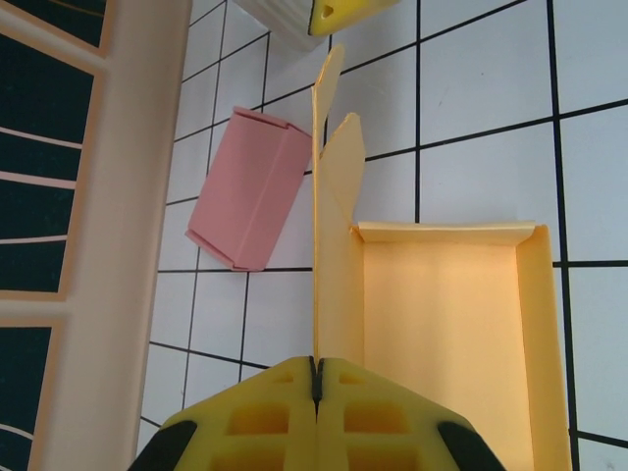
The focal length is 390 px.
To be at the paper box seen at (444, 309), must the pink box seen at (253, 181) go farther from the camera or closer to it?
closer

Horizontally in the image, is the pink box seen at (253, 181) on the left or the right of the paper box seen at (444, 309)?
left

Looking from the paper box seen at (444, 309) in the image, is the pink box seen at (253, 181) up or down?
up

